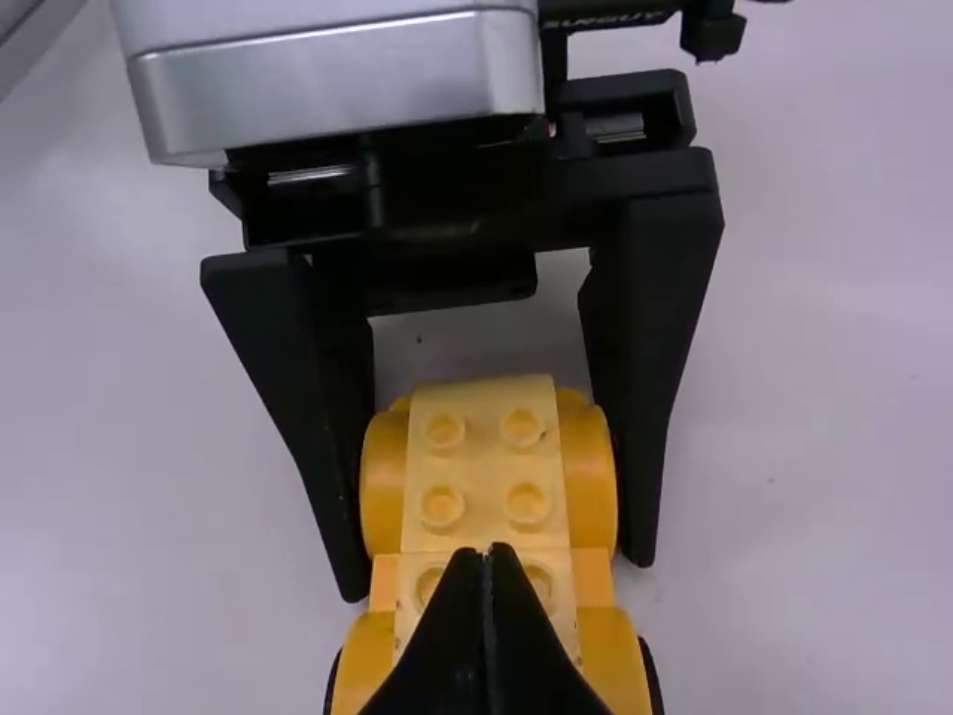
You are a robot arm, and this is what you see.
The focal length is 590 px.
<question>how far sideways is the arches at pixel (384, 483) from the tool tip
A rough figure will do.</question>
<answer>Left by 2 cm.</answer>
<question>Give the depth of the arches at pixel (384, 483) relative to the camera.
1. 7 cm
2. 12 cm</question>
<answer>2</answer>
